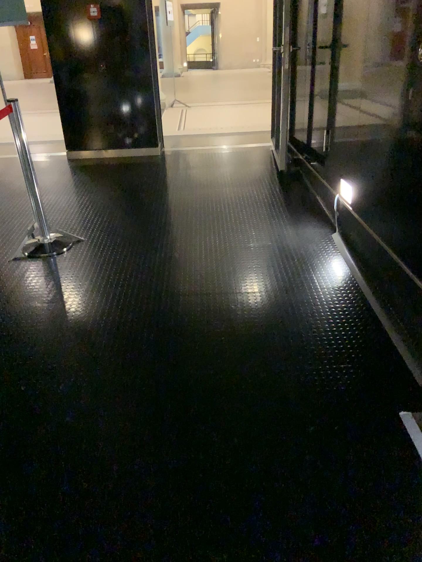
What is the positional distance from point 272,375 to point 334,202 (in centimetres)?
161

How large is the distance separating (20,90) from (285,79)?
2191 millimetres

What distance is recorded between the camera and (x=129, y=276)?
297cm

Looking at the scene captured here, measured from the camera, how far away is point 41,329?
2502 millimetres

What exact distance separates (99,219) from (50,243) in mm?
533

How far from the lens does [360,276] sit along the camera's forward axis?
2.81 m

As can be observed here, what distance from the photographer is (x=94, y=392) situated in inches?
81.4

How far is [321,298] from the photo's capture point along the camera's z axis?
2.65 meters

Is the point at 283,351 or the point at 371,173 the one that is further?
the point at 371,173

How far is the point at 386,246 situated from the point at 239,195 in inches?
67.3

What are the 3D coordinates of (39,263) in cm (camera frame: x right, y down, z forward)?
(-115, -8, 315)

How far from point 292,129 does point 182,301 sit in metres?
2.27

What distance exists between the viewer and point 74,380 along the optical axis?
215cm

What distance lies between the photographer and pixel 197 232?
3451 mm

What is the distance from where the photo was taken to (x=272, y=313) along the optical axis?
254cm

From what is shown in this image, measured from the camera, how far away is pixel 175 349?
2316 millimetres

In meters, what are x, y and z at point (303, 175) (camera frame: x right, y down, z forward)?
(0.82, -0.88, 4.13)

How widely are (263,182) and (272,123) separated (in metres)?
0.56

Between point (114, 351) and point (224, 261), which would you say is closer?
point (114, 351)

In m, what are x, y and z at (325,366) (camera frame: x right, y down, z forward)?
(0.53, 0.42, 2.16)
